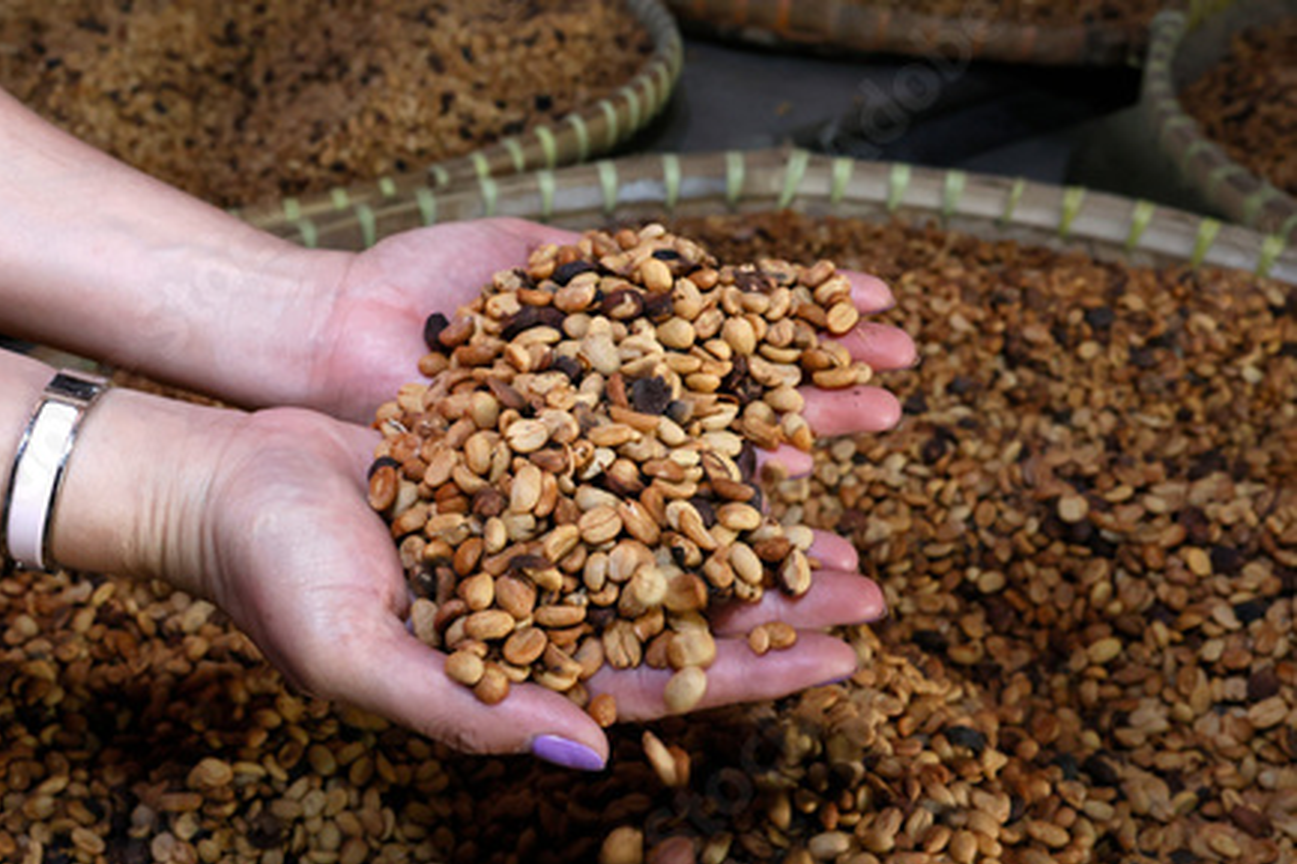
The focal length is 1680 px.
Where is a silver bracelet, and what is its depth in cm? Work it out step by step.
Location: (46, 464)
Endpoints: (16, 560), (76, 372)
Span in the image = sqrt((76 - 16)^2 + (560 - 372)^2) = 197 px
Real span ≈ 5.3 cm
Distance from the camera = focal length * real span / span in the image = 1680 * 5.3 / 197 = 45.2 cm
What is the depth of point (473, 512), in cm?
45.6
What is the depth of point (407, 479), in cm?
46.2
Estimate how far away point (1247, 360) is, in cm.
65.2
